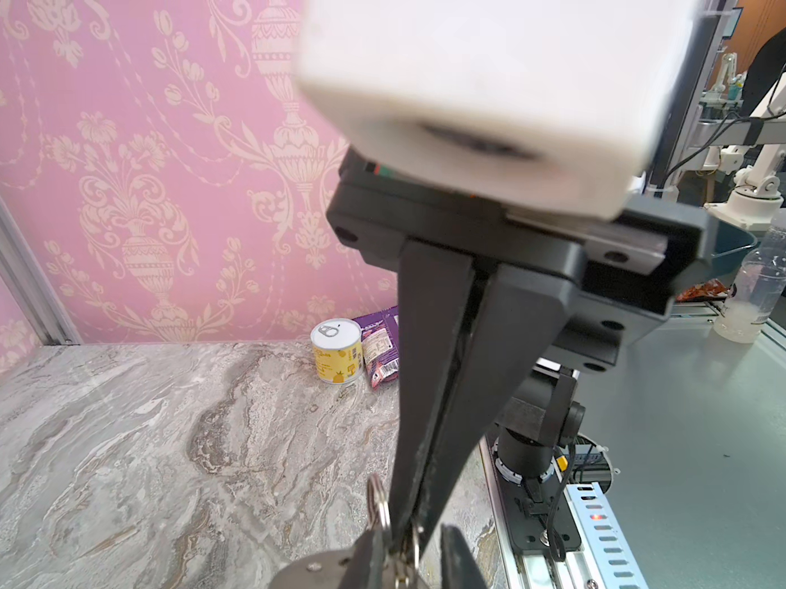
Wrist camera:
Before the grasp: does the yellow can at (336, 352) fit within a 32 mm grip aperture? no
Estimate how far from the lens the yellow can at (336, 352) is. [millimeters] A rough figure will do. around 548 mm
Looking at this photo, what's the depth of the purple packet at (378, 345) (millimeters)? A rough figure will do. around 601 mm
